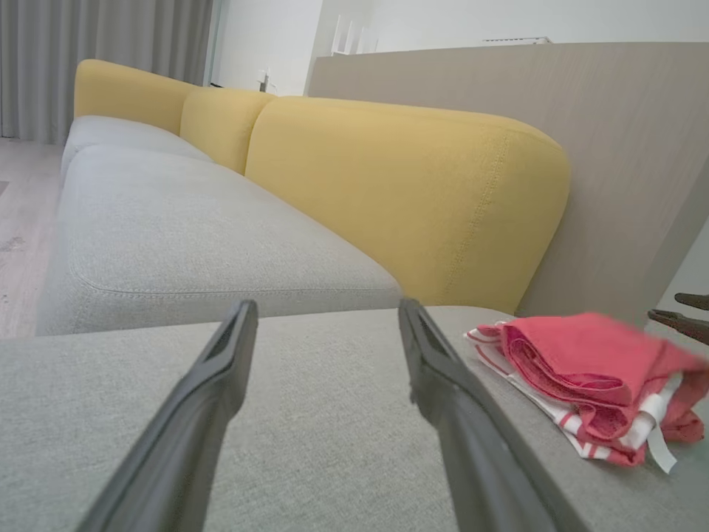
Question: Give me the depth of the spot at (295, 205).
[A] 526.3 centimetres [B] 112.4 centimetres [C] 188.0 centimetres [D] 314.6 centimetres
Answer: [B]

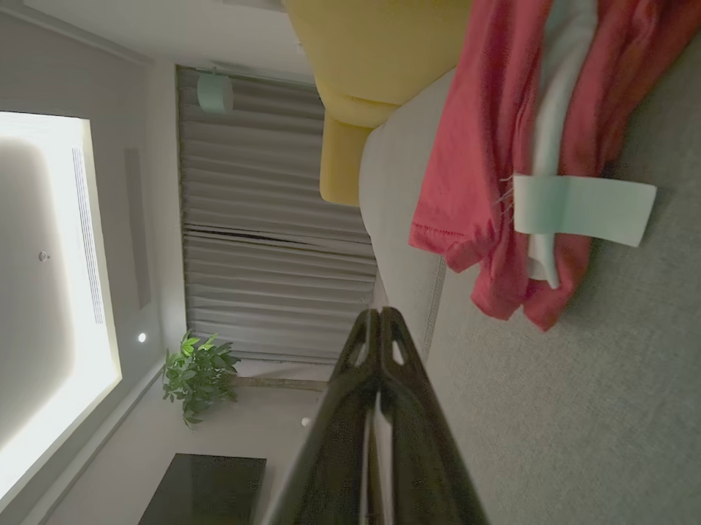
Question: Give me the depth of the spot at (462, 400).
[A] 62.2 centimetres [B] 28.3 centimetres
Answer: [B]

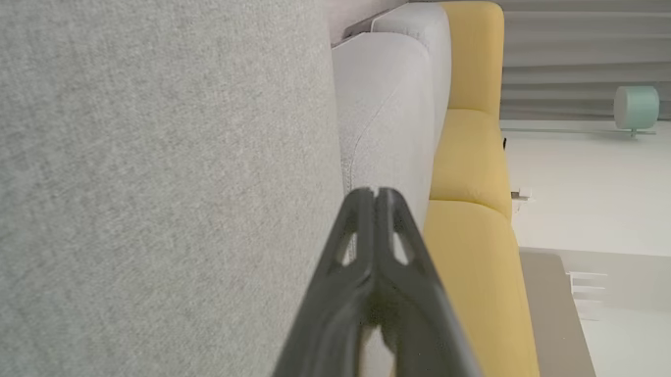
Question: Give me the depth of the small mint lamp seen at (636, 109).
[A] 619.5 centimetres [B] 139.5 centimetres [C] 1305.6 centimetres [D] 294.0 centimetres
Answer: [D]

